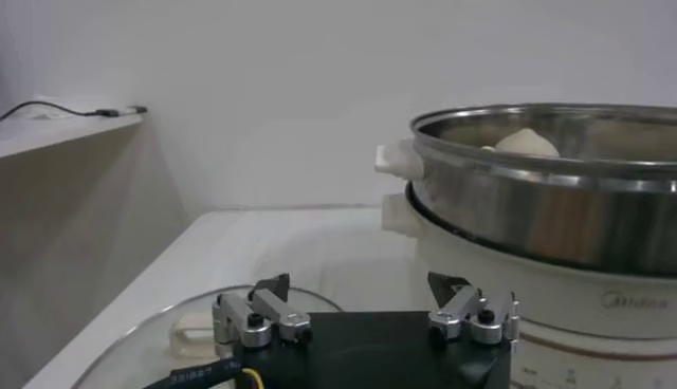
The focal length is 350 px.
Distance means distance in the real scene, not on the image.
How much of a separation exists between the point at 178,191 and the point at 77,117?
21.3 centimetres

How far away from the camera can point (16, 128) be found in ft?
1.694

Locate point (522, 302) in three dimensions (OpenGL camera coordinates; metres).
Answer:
(0.134, -0.078, -0.257)

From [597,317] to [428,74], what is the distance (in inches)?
19.40

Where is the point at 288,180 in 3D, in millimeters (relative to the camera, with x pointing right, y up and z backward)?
(-108, 36, -704)

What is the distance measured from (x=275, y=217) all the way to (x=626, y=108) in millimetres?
560

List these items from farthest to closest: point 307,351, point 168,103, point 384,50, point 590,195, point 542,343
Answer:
point 168,103
point 384,50
point 542,343
point 590,195
point 307,351

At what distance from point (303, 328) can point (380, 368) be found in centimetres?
3.8

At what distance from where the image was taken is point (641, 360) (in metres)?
0.239

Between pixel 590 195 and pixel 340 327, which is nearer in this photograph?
pixel 340 327

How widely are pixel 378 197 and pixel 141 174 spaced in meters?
0.488

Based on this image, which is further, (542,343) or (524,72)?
(524,72)

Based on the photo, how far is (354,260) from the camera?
0.525 m

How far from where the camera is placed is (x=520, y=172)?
0.731 feet

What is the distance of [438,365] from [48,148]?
2.792ft

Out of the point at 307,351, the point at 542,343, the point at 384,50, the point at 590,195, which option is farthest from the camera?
the point at 384,50

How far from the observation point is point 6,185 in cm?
72.0

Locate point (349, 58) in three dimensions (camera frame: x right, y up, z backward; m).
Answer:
(0.014, 0.248, -0.619)

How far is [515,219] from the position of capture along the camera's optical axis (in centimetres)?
23.5

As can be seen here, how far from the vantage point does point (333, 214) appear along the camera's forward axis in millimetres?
685

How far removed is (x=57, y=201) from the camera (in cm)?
73.2

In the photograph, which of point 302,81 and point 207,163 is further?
point 207,163

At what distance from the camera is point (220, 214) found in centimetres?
71.1
